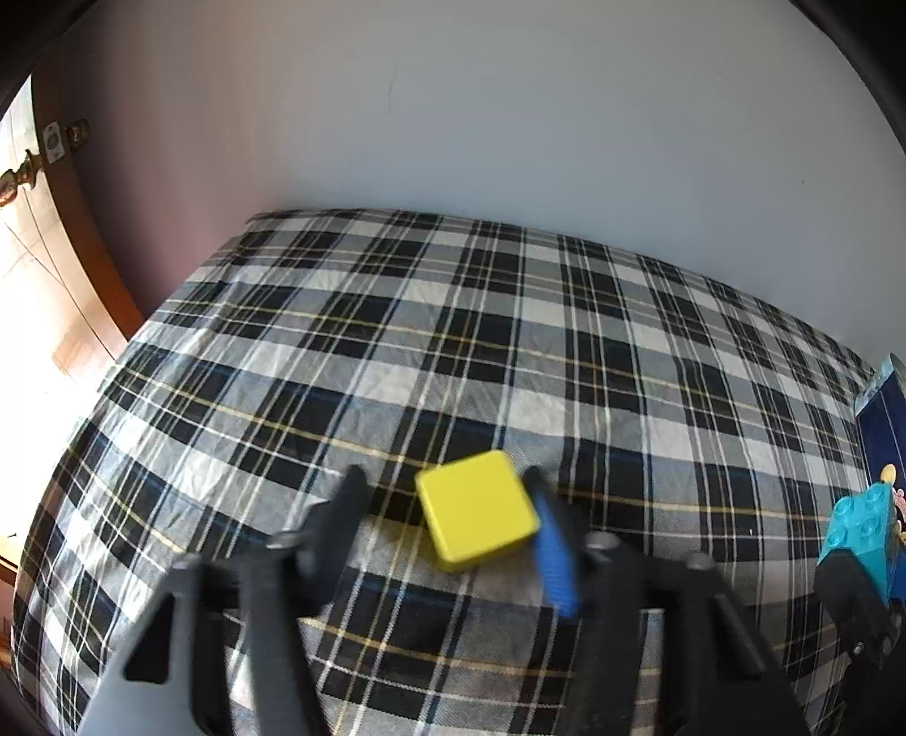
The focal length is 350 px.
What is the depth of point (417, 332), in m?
0.18
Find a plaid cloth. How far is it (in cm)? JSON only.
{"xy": [394, 343], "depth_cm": 17.1}
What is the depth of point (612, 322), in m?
0.18
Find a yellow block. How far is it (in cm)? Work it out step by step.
Location: (476, 504)
Endpoints: (427, 524), (527, 494)
Size in the image = √((527 - 427)² + (524 - 494)²) = 104 px
Actual size ≈ 3.1 cm
Distance from the camera = focal length · actual size / size in the image = 350 · 3.1 / 104 = 10.4 cm
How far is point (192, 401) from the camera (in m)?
0.15
